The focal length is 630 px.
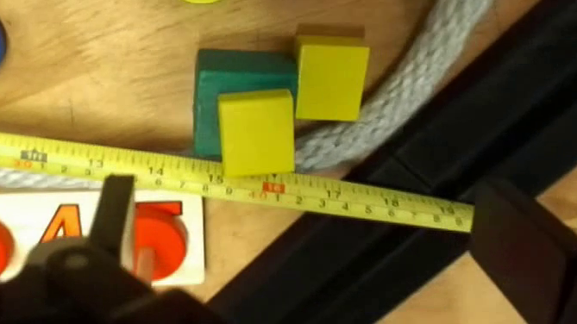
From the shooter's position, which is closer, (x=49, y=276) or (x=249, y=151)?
(x=49, y=276)

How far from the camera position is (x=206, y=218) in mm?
306

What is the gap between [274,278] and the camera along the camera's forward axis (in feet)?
1.024

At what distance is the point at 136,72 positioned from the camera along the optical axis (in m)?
0.265

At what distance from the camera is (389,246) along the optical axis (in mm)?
307

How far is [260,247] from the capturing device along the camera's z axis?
0.318 meters

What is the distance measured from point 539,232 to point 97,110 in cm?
19.1

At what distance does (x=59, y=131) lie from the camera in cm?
27.3

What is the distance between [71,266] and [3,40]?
17.2 centimetres

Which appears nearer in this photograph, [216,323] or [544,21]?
[216,323]

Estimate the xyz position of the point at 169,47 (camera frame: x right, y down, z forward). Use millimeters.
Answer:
(-50, -48, 262)

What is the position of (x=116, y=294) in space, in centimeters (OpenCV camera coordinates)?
(-2.8, 2.2, 10.3)

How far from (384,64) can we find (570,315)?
18.7 centimetres

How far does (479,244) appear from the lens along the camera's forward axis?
6.63 inches

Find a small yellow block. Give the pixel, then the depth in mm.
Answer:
(257, 133), 242 mm

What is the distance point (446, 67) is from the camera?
26.8 centimetres

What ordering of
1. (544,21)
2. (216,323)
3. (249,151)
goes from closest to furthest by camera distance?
1. (216,323)
2. (249,151)
3. (544,21)

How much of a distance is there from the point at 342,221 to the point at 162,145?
9.0 cm
